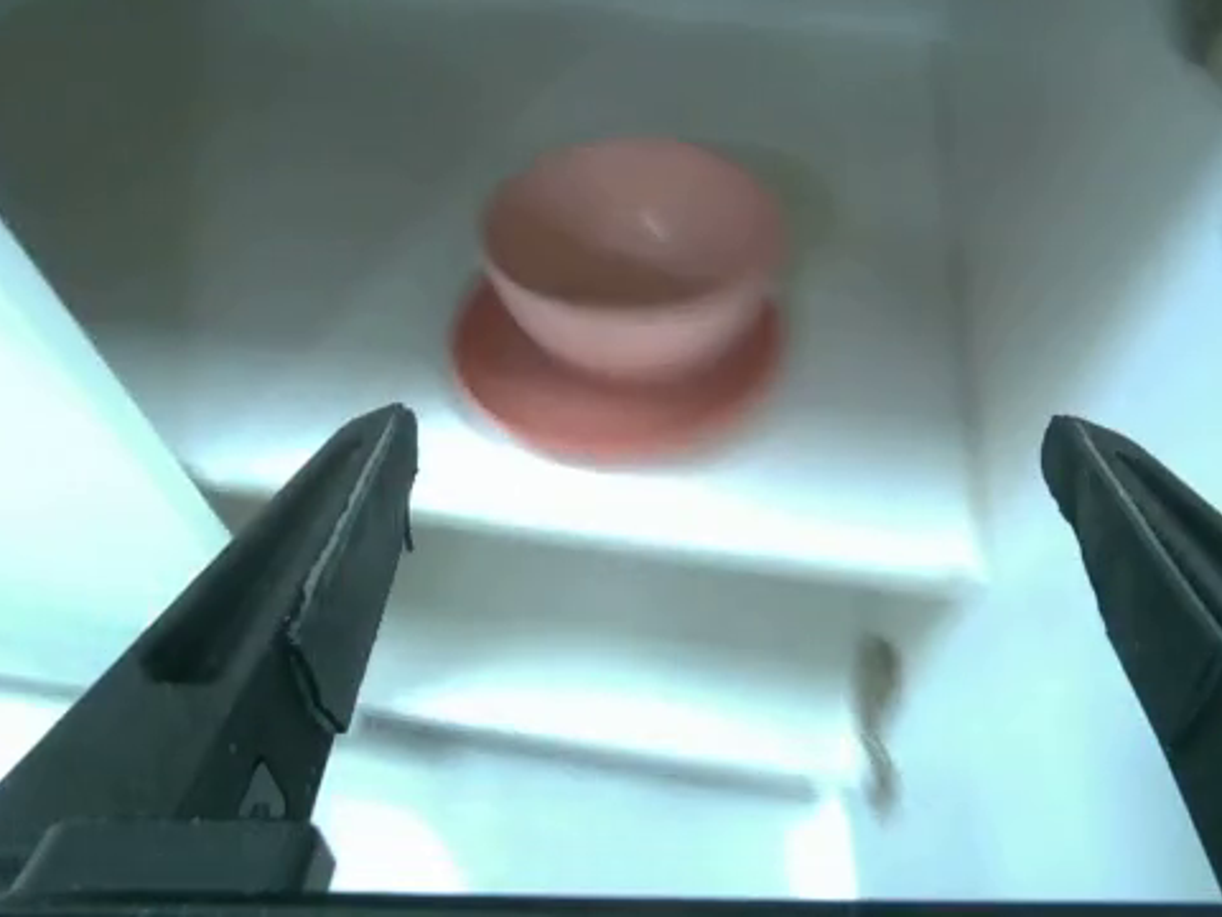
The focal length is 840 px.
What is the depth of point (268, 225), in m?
0.509
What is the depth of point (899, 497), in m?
0.395
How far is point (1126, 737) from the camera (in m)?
0.258
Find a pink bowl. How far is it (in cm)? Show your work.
Pixel: (635, 243)
Opposite edges: (487, 259), (777, 259)
Span in the image = 777 - 487 = 290 px
Actual span ≈ 13.7 cm
Distance from the camera = focal length × actual span / span in the image = 840 × 13.7 / 290 = 39.7 cm
